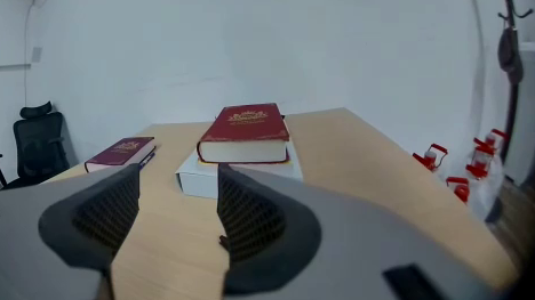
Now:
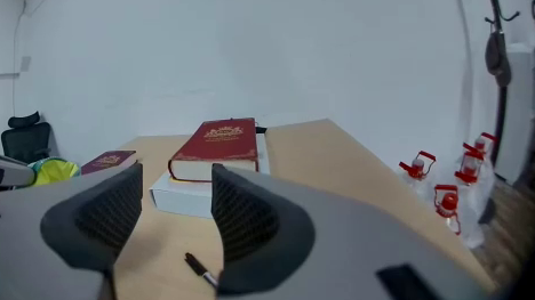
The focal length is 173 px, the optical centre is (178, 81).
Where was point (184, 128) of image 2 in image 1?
[200, 115]
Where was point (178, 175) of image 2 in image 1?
[207, 157]
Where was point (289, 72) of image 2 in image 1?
[308, 59]
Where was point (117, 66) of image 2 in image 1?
[131, 54]
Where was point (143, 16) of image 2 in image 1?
[158, 3]
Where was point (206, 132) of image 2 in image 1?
[229, 117]
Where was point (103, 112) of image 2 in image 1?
[117, 100]
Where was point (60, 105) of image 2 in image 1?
[72, 94]
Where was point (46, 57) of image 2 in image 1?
[58, 47]
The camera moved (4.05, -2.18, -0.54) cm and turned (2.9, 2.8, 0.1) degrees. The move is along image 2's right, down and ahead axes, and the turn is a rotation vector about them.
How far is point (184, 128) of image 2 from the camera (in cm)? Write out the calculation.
In image 1: (200, 115)
Lens distortion: small
With the camera's turn undone = (200, 115) rotated by (-2.9, -2.8, -0.1) degrees = (192, 124)
Disparity in x = 192 - 184 = 8 px, too small to triangulate
Depth: about 87.5 cm
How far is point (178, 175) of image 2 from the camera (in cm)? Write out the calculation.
In image 1: (207, 157)
Lens distortion: too large to triangulate
Depth: about 32.7 cm
